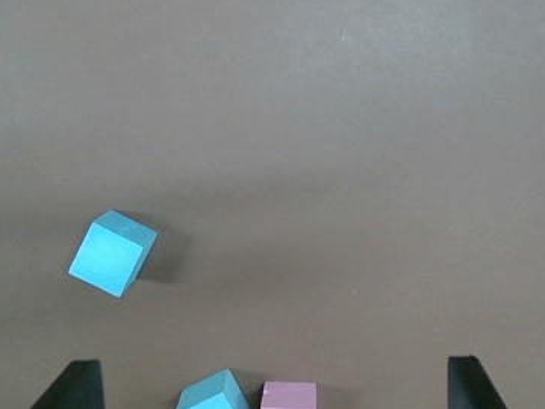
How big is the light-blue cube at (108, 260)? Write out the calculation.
Physical span ≈ 7.5 cm
Edge pixels: (96, 285), (129, 219)
Span in the image = √((129 − 96)² + (285 − 219)²) = 74 px
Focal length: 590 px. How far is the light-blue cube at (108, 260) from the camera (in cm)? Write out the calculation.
Distance from the camera = focal length × physical span / span in the image = 590 × 7.5 / 74 = 59.8 cm
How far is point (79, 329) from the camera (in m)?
0.666
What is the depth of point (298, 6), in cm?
62.9
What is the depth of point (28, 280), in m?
0.659
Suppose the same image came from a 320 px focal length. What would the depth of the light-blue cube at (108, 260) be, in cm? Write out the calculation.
Distance from the camera = focal length × physical span / span in the image = 320 × 7.5 / 74 = 32.4 cm
